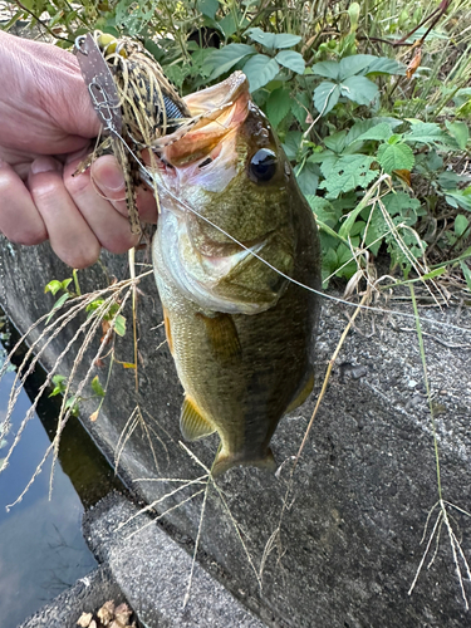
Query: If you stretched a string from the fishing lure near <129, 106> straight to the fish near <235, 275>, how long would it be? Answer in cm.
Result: Roughly 9.4 centimeters in a straight line.
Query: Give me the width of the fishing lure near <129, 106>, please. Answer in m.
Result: 0.038 meters wide.
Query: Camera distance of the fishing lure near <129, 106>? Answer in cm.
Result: 24.8 centimeters or so.
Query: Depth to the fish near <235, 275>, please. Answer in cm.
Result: That's 27.2 centimeters.
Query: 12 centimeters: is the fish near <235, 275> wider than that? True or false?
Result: false
